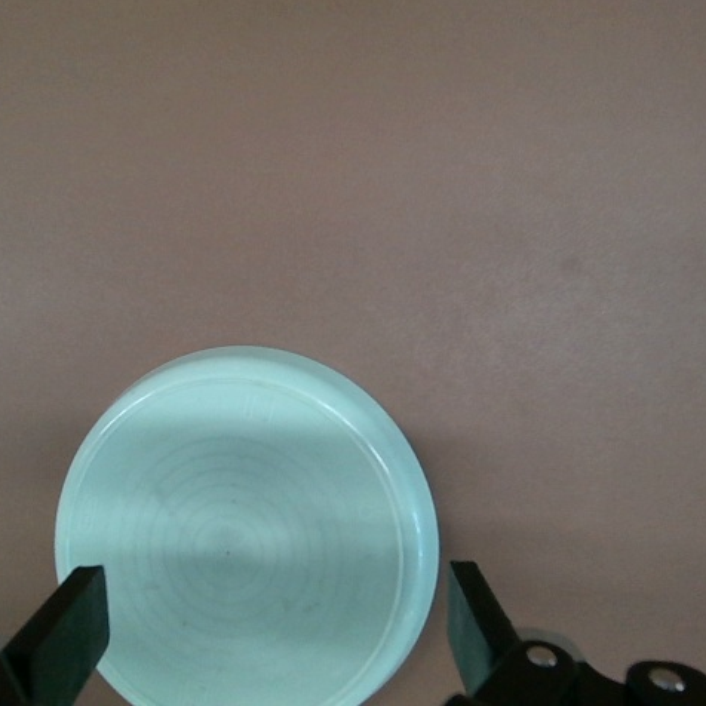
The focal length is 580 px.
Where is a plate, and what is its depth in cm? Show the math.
Location: (246, 497)
Edges: (57, 526), (435, 526)
Span in the image = 435 - 57 = 378 px
Physical span ≈ 16.9 cm
Distance = focal length × physical span / span in the image = 580 × 16.9 / 378 = 25.9 cm
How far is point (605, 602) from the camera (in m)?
0.245
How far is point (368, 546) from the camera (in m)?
0.239
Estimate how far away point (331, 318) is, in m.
0.268
